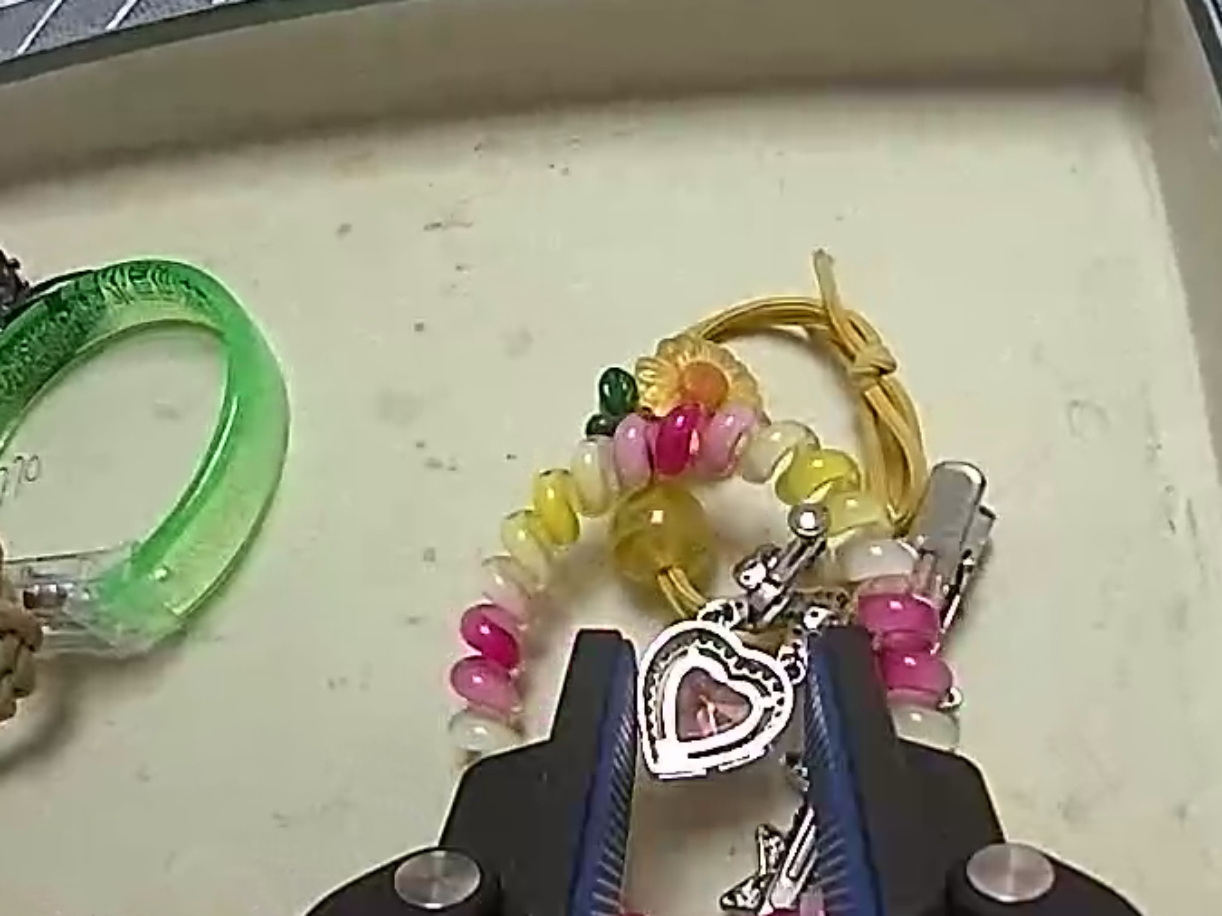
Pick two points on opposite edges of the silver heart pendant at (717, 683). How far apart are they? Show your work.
Real size ≈ 1.8 cm
Edge pixels: (717, 625), (717, 772)
Size in pixels = 772 − 625 = 147 px
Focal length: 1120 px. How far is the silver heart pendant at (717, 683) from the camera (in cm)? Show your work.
Depth = focal length × real size ÷ size in pixels = 1120 × 1.8 ÷ 147 = 13.7 cm
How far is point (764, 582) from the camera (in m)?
0.133
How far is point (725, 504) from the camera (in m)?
0.147
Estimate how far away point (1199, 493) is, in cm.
14.6
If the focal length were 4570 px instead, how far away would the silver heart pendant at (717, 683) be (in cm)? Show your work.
Depth = focal length × real size ÷ size in pixels = 4570 × 1.8 ÷ 147 = 56.0 cm
